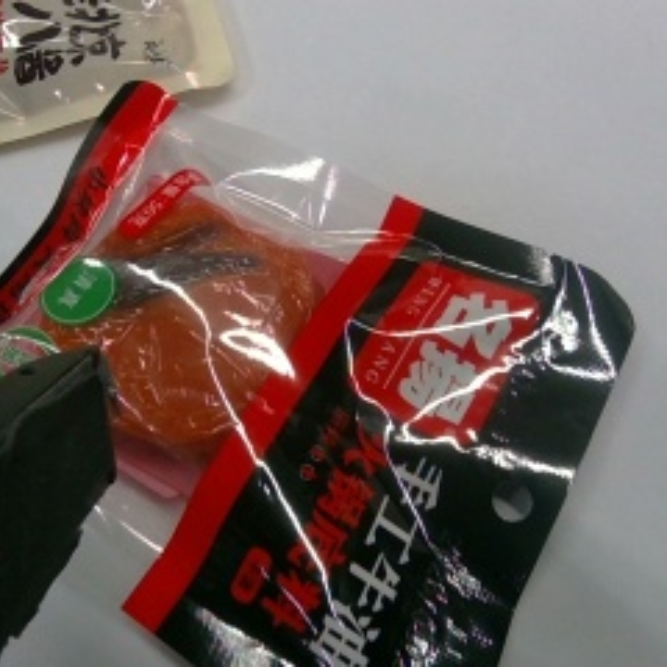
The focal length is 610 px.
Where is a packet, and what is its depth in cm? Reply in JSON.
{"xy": [362, 437], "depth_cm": 13.0}
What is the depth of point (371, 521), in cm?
12.3
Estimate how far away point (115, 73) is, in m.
0.19
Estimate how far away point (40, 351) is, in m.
0.13
